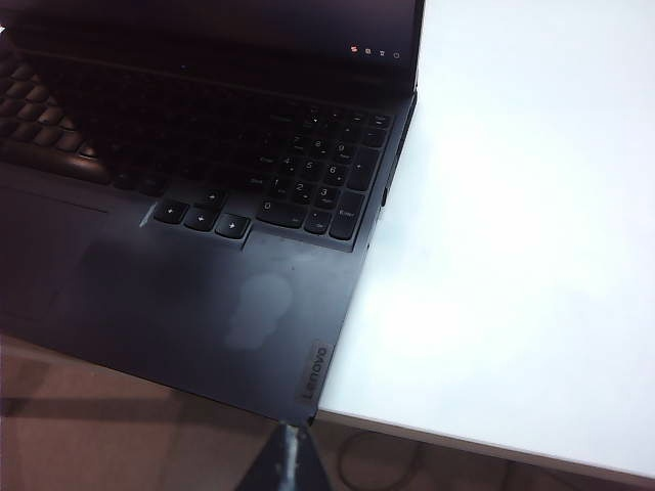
the spot at (347,435) or the spot at (598,306) farther away:
The spot at (347,435)
the spot at (35,368) or the spot at (452,169) farther away:
The spot at (35,368)
the spot at (512,125) or the spot at (520,282) farther away:
The spot at (512,125)
